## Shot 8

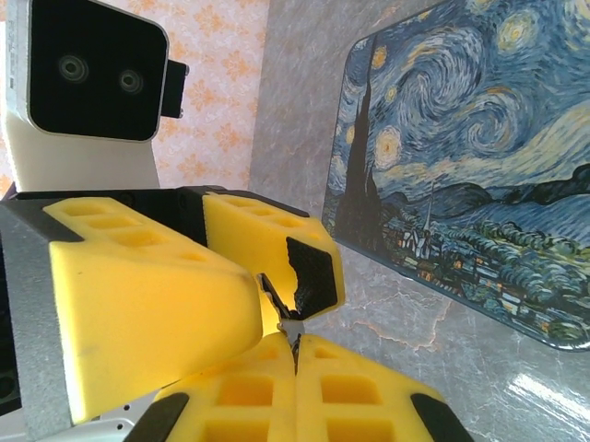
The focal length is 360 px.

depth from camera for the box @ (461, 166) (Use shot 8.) 147 mm
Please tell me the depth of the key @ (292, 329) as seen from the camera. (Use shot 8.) 94 mm
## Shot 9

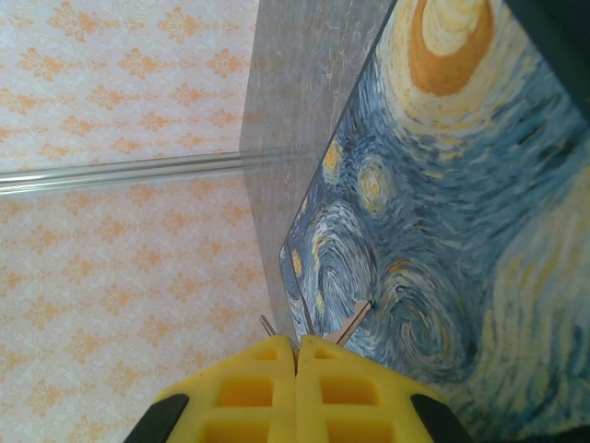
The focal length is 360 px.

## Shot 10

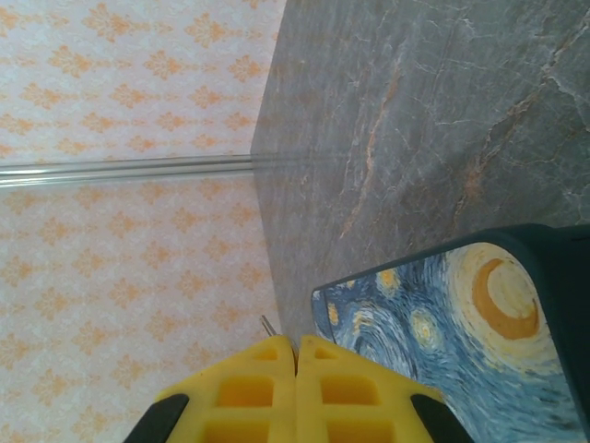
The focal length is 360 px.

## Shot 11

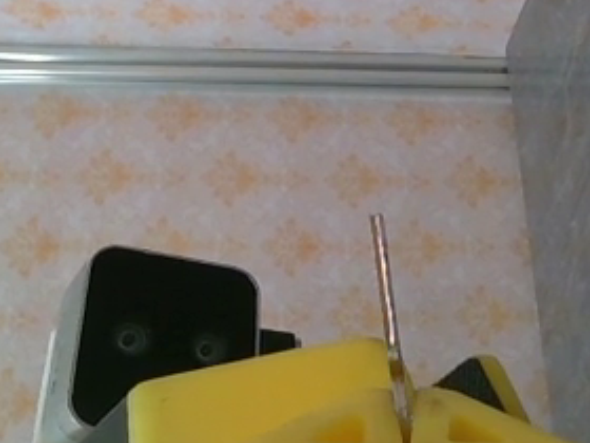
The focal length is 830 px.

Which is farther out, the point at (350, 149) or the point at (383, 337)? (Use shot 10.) the point at (350, 149)
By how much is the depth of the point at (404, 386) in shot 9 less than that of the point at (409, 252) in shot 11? 754 mm
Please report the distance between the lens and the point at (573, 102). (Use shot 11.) 611 mm
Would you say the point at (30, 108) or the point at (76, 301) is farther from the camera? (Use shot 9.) the point at (76, 301)
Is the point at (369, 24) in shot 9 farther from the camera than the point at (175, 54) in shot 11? no
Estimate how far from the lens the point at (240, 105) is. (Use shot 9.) 660 mm
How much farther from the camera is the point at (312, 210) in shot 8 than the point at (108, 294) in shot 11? 234 mm
